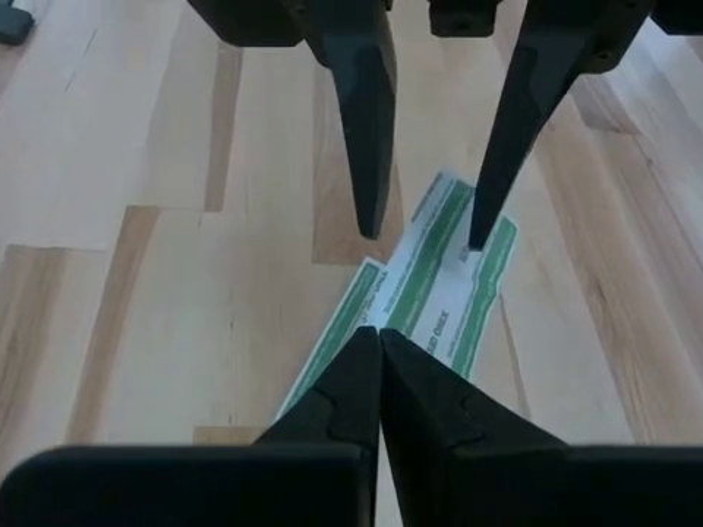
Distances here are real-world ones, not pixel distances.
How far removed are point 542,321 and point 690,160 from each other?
18.2cm

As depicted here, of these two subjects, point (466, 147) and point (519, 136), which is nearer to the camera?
point (519, 136)

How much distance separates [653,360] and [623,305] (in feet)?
0.096

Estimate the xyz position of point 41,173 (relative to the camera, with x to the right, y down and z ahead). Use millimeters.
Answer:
(-152, -44, 226)

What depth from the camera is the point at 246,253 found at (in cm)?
21.9

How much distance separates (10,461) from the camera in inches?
6.24

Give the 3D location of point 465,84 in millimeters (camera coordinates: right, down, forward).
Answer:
(75, -119, 318)

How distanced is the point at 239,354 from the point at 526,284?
14.1 centimetres

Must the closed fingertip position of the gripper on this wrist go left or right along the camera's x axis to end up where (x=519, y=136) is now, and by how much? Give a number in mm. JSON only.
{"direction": "right", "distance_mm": 38}

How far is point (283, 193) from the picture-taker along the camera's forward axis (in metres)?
0.243

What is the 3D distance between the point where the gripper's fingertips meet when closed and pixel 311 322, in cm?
9.9

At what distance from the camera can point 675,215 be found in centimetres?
28.1

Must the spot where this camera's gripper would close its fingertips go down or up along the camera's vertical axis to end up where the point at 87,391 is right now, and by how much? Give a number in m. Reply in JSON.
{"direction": "down", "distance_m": 0.030}

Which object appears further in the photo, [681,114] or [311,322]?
[681,114]

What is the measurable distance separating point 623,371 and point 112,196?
25.2 centimetres

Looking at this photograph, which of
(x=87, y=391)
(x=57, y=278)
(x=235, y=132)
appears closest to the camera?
(x=87, y=391)

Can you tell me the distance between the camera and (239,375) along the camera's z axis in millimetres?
188

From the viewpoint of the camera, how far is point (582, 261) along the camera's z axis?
0.250m

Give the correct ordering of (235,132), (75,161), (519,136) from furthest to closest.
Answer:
(235,132), (75,161), (519,136)

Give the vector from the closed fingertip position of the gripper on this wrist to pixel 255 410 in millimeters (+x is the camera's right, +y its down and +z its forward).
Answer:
(-44, 38, 72)

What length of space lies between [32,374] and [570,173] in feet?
0.955

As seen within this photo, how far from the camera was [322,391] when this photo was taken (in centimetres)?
7.4

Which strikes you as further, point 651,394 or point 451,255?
point 651,394

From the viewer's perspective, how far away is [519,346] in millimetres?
216

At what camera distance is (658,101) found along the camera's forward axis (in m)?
0.343

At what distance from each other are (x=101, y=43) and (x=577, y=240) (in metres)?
0.303

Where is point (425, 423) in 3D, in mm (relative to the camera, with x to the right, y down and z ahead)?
(11, 23, 68)
